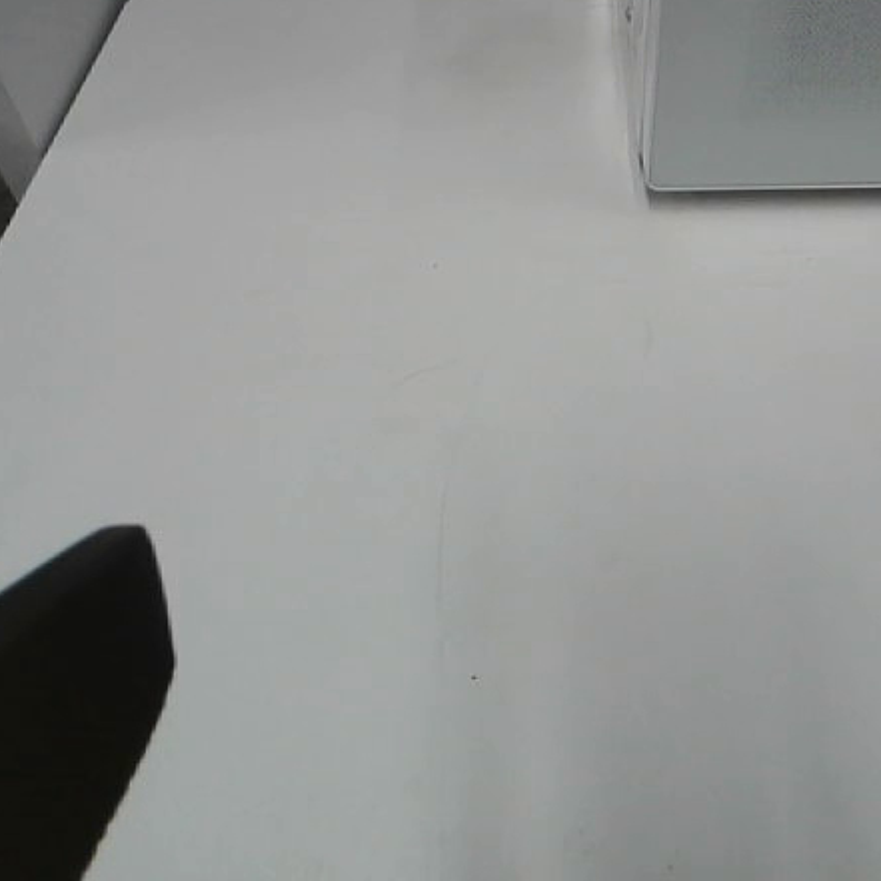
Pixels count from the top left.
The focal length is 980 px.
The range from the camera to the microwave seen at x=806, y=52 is 18.4 in.
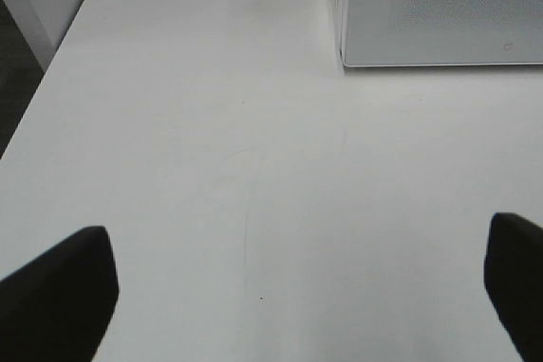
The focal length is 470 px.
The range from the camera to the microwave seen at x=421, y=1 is 18.0 in.
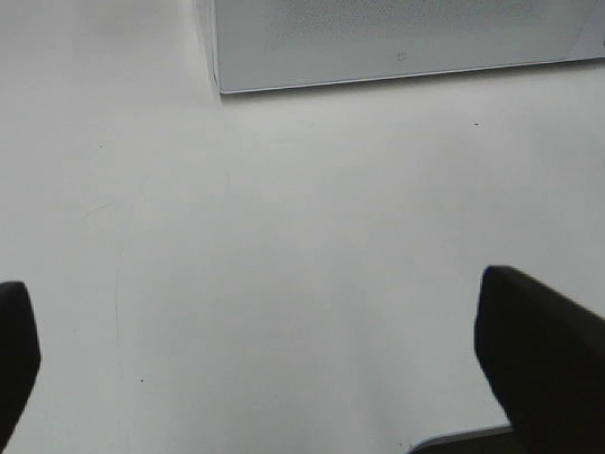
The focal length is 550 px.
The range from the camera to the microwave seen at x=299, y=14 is 18.5 in.
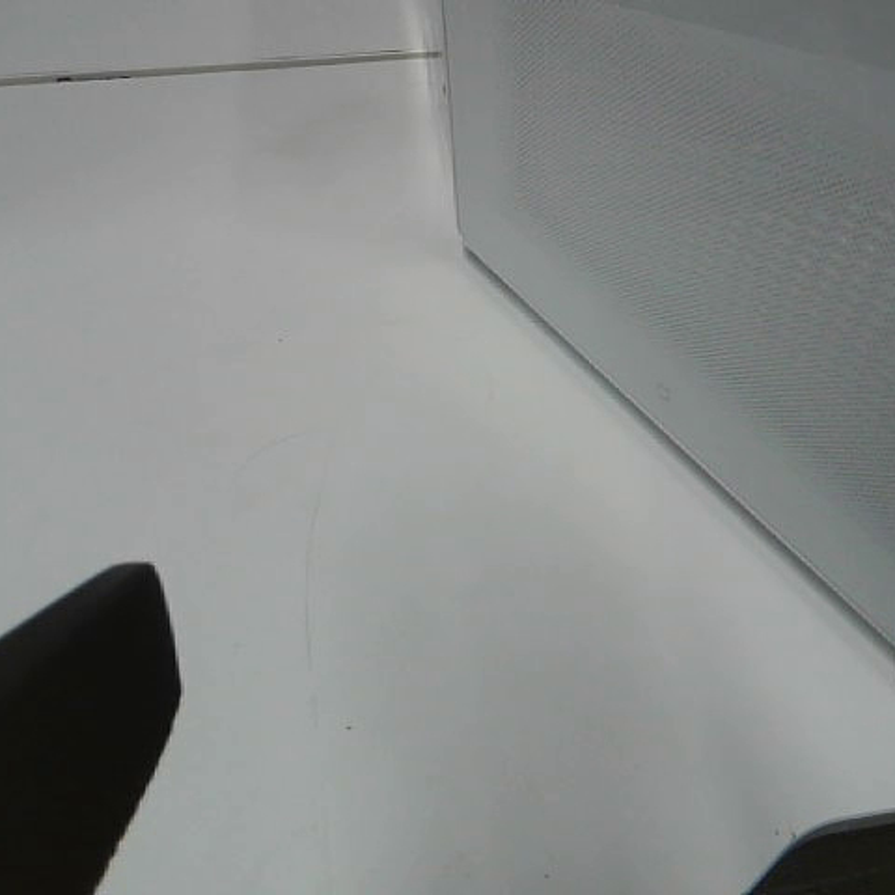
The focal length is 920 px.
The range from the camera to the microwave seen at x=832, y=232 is 11.8 in.
